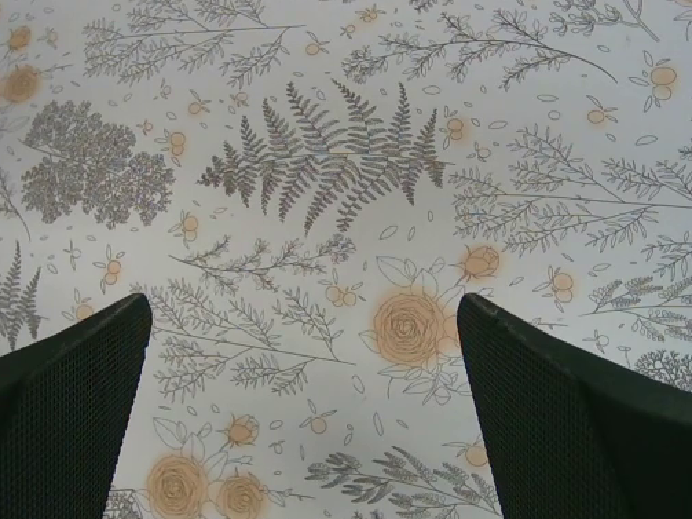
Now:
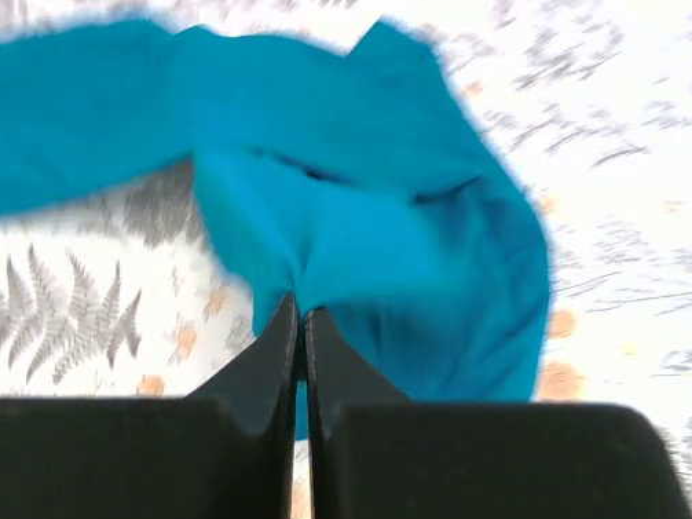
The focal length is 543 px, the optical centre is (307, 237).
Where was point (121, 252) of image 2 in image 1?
[20, 230]
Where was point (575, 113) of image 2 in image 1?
[478, 25]
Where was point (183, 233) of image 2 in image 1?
[78, 203]
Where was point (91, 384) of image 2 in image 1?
out of view
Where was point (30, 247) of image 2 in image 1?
out of view
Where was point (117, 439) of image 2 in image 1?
on the gripper
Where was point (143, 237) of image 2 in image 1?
[40, 212]
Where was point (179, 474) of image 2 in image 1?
on the gripper
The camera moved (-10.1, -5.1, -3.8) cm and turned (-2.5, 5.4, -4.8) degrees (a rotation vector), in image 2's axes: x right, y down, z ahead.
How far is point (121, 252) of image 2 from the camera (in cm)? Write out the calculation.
Same point in image 1: (20, 230)
Lens distortion: small
Without the rotation = (20, 230) rotated by (2.5, -5.4, 4.8) degrees = (-47, 178)
Parallax in x = -47 - 121 = -168 px
Pixels from centre = -47 - 307 = -354 px
Depth = (focal length × move right - pixels from centre × move ahead) / parallax = (543 × (-10.1) - (-354) × (-3.8)) / (-168) = (-5484.3 - 1345.2) / (-168) = -6829.5 / (-168) = 40.7 cm
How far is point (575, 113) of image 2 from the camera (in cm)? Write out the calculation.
Same point in image 1: (478, 25)
Lens distortion: small
Without the rotation = (478, 25) rotated by (2.5, -5.4, 4.8) degrees = (443, 16)
Parallax in x = 443 - 575 = -132 px
Pixels from centre = 443 - 307 = 136 px
Depth = (focal length × move right - pixels from centre × move ahead) / parallax = (543 × (-10.1) - 136 × (-3.8)) / (-132) = (-5484.3 - (-516.8)) / (-132) = -4967.5 / (-132) = 37.6 cm
